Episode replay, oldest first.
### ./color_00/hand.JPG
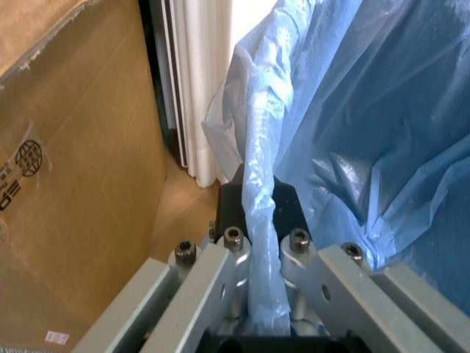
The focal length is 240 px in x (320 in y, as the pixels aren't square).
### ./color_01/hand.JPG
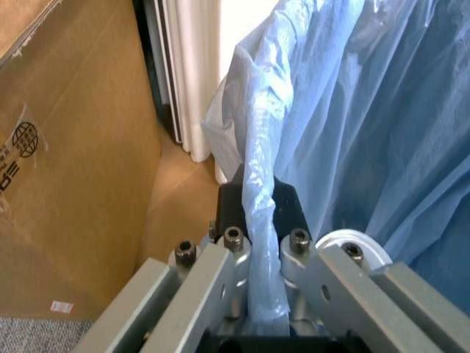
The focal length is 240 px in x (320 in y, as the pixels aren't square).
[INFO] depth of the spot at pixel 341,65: 184mm
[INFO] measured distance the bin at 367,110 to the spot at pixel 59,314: 501mm
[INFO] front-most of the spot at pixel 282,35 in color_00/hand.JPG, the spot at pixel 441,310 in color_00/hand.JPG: the spot at pixel 441,310 in color_00/hand.JPG
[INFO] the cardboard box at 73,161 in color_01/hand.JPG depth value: 287mm
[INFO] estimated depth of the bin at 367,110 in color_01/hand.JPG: 202mm
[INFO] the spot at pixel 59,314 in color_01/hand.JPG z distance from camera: 397mm
